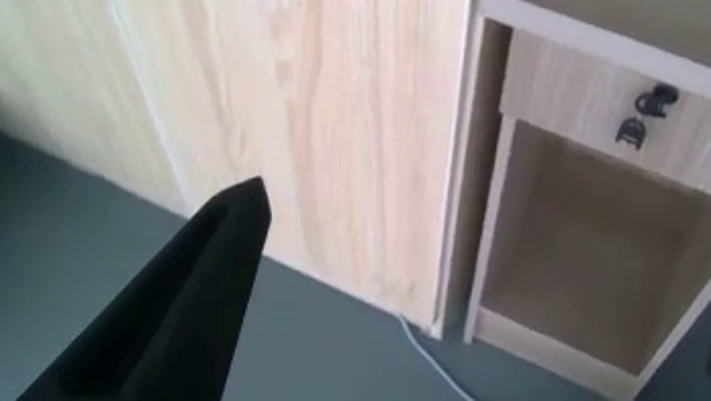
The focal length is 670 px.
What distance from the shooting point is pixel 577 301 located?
101.1 cm

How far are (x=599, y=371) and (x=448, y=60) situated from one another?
58.3 cm

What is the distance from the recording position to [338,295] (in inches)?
46.37

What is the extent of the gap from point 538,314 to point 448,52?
1.690ft

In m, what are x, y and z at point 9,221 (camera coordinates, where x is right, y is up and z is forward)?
(-0.592, -0.039, 1.280)

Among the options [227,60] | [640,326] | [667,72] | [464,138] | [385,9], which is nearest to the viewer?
[667,72]

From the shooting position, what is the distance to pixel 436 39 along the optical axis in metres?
0.639

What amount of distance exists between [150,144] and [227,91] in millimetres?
250

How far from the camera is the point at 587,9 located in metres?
0.555

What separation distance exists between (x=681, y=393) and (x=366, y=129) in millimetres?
699

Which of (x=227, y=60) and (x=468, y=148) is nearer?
(x=468, y=148)

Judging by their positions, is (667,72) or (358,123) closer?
(667,72)

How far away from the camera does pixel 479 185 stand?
838 mm

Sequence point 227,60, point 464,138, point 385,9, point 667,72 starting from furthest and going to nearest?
point 227,60
point 464,138
point 385,9
point 667,72

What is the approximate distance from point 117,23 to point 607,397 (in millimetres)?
882

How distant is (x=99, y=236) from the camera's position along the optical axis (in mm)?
1257

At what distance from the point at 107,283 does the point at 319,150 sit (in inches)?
21.25

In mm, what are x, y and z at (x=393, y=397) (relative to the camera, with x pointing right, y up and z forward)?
(61, -314, 1067)

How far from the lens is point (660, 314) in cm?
95.9

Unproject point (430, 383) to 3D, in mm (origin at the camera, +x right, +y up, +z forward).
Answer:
(121, -296, 1077)

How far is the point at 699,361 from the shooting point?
1.058m

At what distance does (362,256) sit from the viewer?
3.232 ft

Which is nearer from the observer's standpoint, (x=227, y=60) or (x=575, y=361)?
(x=227, y=60)
